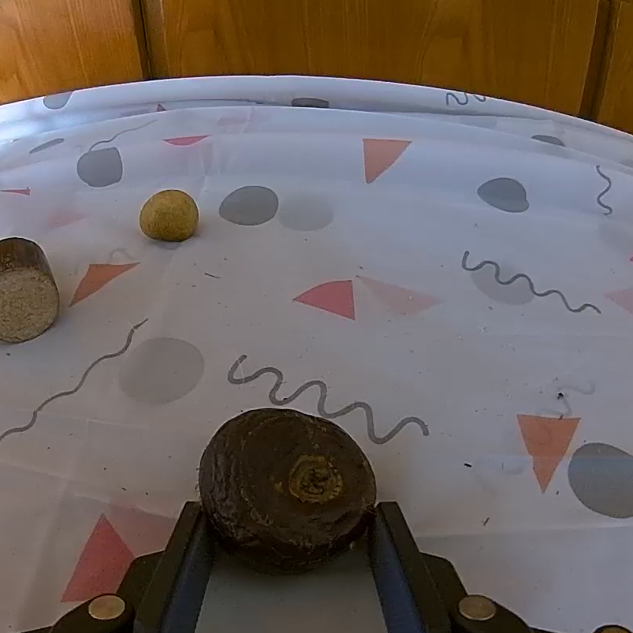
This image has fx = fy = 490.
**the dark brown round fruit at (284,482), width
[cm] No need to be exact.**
4 centimeters

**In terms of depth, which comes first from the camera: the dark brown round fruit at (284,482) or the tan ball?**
The dark brown round fruit

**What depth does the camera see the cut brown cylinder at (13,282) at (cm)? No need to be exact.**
16 centimeters

